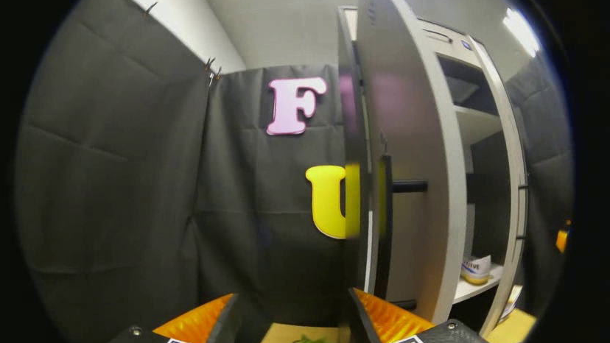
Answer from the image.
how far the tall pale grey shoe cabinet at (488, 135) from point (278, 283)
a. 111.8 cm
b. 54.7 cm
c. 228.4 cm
a
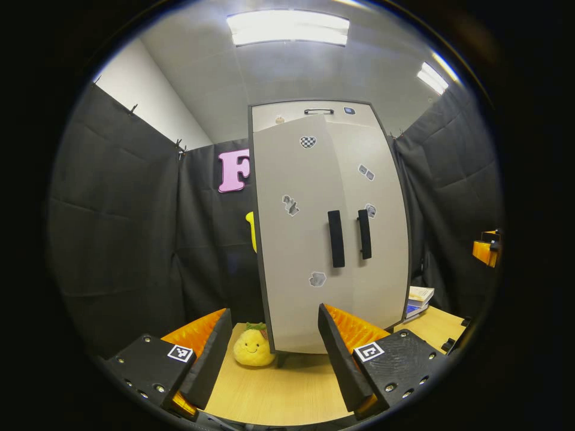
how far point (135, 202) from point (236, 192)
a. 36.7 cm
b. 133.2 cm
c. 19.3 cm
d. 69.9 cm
d
